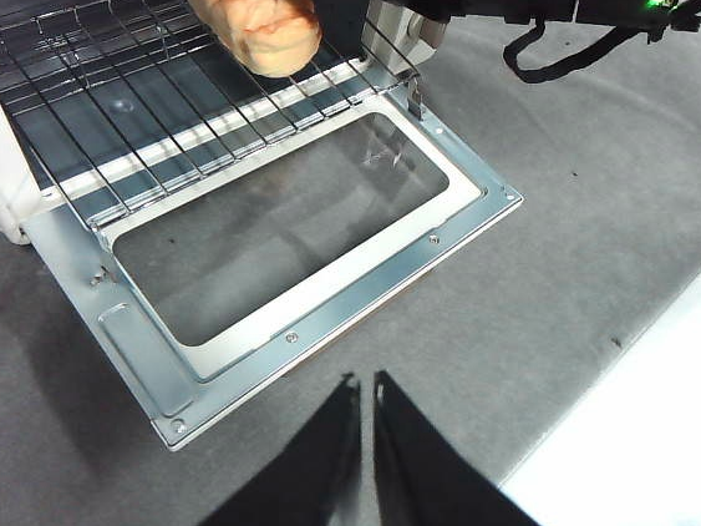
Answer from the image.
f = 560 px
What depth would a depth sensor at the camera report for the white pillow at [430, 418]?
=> This photo doesn't show any white pillow.
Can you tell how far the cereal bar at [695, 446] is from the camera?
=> I'd need a view that shows the cereal bar, and this one doesn't.
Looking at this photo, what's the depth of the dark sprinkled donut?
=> I don't see a dark sprinkled donut.
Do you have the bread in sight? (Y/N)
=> Y
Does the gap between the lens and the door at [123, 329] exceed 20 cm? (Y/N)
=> Y
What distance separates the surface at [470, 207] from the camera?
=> ~40.1 cm
